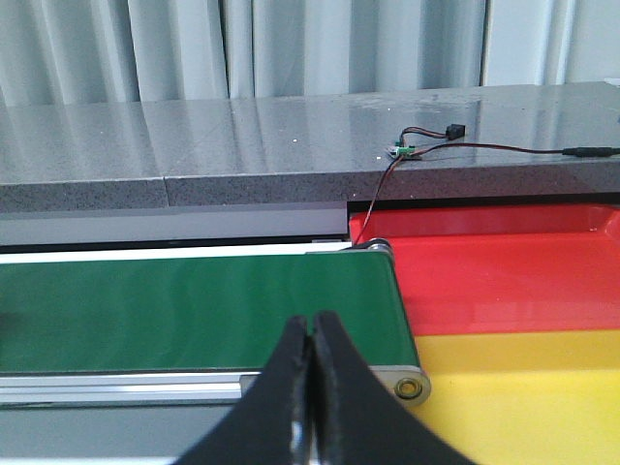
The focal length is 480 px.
<question>Should the gripper move right or left so that it ends up closer to the yellow tray at pixel (530, 397)?</question>
<answer>right</answer>
<question>is the yellow tray at pixel (530, 397) down or up from the red tray at pixel (480, 268) in the photo? one word answer</question>
<answer>down</answer>
<question>is the robot's hand on the left or right of the red tray at pixel (480, 268) in this shot?</question>
<answer>left</answer>
<question>Would carrying the yellow tray at pixel (530, 397) to the red tray at pixel (480, 268) move it farther from the camera or closer to the camera?</question>
<answer>farther</answer>
